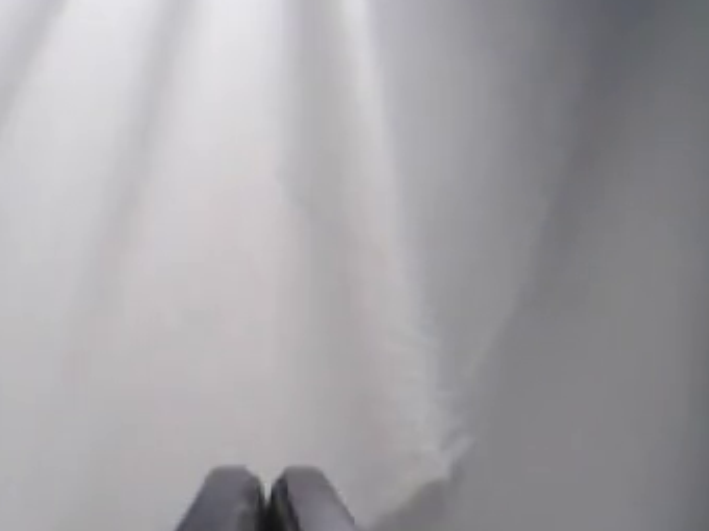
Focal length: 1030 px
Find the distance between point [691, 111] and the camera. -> 93.8cm
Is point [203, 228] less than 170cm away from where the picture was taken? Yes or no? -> yes
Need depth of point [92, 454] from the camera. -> 93.3cm
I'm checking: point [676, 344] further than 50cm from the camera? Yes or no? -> yes
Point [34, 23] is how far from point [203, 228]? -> 26.6cm
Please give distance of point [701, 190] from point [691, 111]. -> 7.1cm
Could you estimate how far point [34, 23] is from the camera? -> 99.0cm
